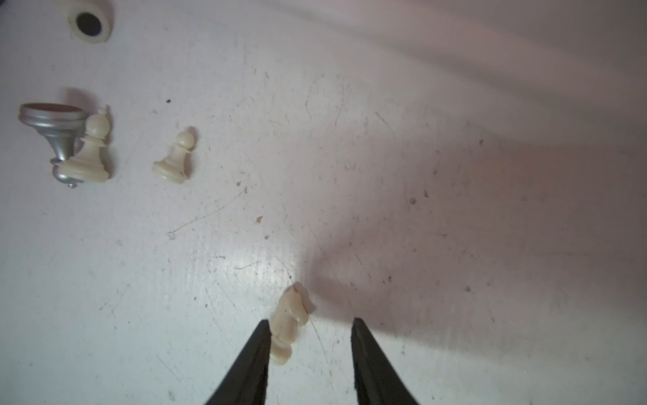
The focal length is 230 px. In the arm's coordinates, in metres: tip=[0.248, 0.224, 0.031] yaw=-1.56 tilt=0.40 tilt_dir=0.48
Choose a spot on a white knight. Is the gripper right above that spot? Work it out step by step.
White knight: pixel (290, 324)
Spot straight below the gripper: (323, 298)
Gap right in the picture ≈ -0.015 m
Gap up in the picture ≈ -0.010 m
Picture right, in the arm's axes = (cos(yaw), sin(yaw)) = (cos(-1.56), sin(-1.56)) = (0.011, -1.000)
Picture up, in the arm's axes = (-sin(yaw), cos(yaw)) = (1.000, 0.011)
Move = gap right × picture right + gap up × picture up = -0.015 × (0.011, -1.000) + (-0.010) × (1.000, 0.011) = (-0.010, 0.015) m
Goal = tip + move = (0.248, 0.224) + (-0.010, 0.015) = (0.238, 0.239) m
Distance to move = √((-0.010)² + 0.015²) = 0.018 m
Lined up (within 0.02 m)? 0.018 < 0.02, so yes
